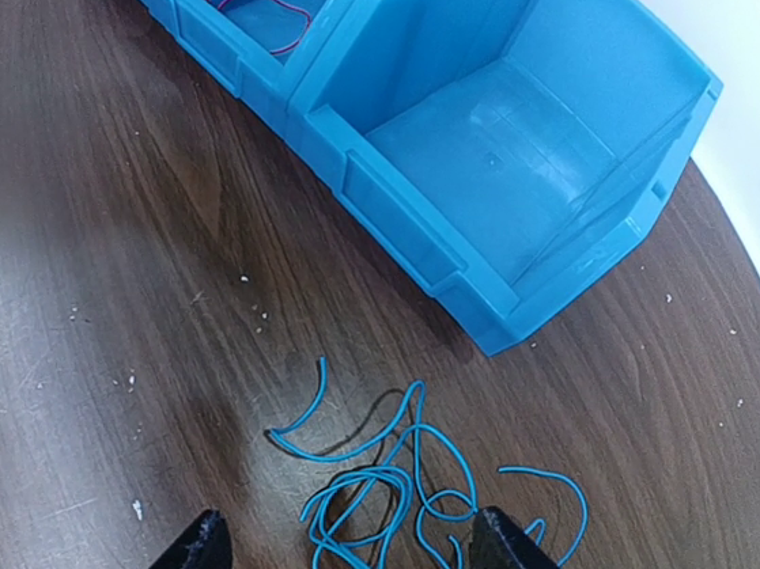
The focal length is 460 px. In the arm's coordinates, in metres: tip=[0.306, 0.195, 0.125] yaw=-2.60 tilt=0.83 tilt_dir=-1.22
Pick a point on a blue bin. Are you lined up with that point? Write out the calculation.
Blue bin: pixel (505, 118)
Spot straight below the gripper: (301, 504)
Error right in the image: about 0.137 m
Error up in the image: about 0.242 m
Image right, in the arm's axes = (cos(yaw), sin(yaw)) = (cos(-2.60), sin(-2.60)) = (-0.857, -0.516)
Image up, in the arm's axes = (-sin(yaw), cos(yaw)) = (0.516, -0.857)
Move = error right * image right + error up * image up = 0.137 * (-0.857, -0.516) + 0.242 * (0.516, -0.857) = (0.007, -0.278) m
Target = tip + move = (0.306, 0.195) + (0.007, -0.278) = (0.313, -0.083) m
Length of the move = sqrt(0.007^2 + (-0.278)^2) = 0.278 m
Lined up (within 0.02 m)? 0.278 >= 0.02, so no
